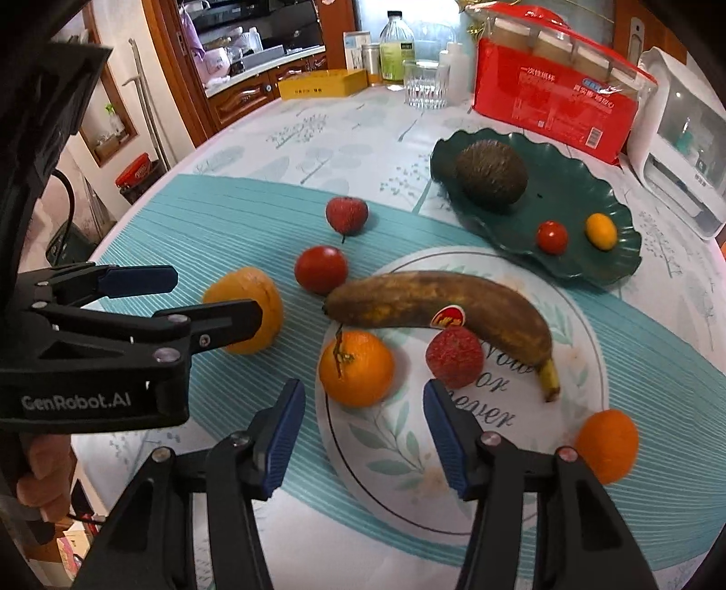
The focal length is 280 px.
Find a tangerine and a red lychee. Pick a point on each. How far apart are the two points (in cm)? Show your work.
Tangerine: at (356, 368), depth ~ 13.2 cm
Red lychee: at (454, 357), depth ~ 13.7 cm
Gap in the image plane ~ 5.0 cm
Depth gap = 13.7 - 13.2 = 0.5 cm
Distance = sqrt(gap in the image plane**2 + depth gap**2) = sqrt(5.0**2 + 0.5**2) = 5.0 cm
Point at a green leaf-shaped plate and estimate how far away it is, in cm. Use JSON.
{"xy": [567, 191], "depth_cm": 23.3}
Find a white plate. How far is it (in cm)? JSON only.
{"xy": [399, 454], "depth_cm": 13.9}
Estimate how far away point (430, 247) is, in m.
0.210
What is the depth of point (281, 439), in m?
0.084
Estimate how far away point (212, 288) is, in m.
0.141
